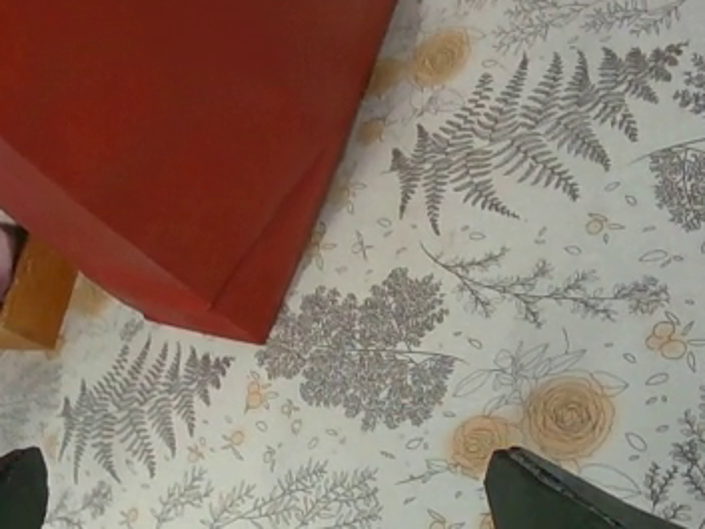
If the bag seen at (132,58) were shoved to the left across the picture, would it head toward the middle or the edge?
The edge

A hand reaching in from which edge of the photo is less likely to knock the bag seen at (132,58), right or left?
Right

